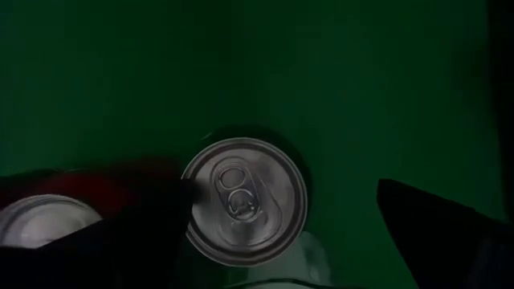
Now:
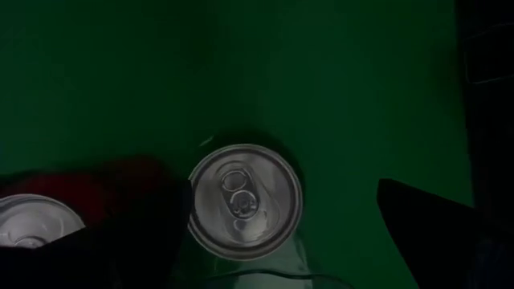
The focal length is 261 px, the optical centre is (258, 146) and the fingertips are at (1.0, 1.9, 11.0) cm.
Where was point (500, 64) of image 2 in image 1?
out of view
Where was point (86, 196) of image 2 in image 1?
[108, 195]
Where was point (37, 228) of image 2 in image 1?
[57, 229]
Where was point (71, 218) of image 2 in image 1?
[93, 219]
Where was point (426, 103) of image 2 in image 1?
[450, 103]
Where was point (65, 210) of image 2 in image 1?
[87, 211]
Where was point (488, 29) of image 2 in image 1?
out of view
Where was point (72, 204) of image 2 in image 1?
[92, 203]
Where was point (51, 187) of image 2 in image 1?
[71, 187]
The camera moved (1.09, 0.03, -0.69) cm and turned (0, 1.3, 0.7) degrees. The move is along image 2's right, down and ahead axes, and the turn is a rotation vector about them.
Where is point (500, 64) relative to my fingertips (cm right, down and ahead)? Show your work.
In image 1: out of view, so can't triangulate
Depth ≈ 22.8 cm
Right of the camera ≈ 21.4 cm
Down from the camera ≈ -7.3 cm
From the fingertips = (right, down, depth) - fingertips = (21.4, -7.3, 22.8) - (1.0, 1.9, 11.0) = (20.4, -9.2, 11.8) cm
Would closing now pinch that exact spot? no
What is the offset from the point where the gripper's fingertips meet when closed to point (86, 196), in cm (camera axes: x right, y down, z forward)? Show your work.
In image 1: (108, 195)
Lens distortion: small
Without the rotation = (108, 195) rotated by (0, -1.3, -0.7) degrees = (101, 198)
Disparity in x = 101 - 86 = 15 px
Pixels from centre = 101 - 258 = -157 px
Depth = (focal length * move right - pixels from centre * move ahead) / disparity = (261 * 1.09 - (-157) * (-0.69)) / 15 = (284.49 - 108.33) / 15 = 176.16 / 15 = 11.7 cm
Right of the camera = (x - centre x) * depth / focal length = (86 - 258) * 11.7 / 261 = -7.7 cm
Down from the camera = (y - centre y) * depth / focal length = (196 - 146) * 11.7 / 261 = 2.2 cm
From the fingertips = (right, down, depth) - fingertips = (-7.7, 2.2, 11.7) - (1.0, 1.9, 11.0) = (-8.7, 0.3, 0.7) cm
Would closing now pinch that exact spot? no
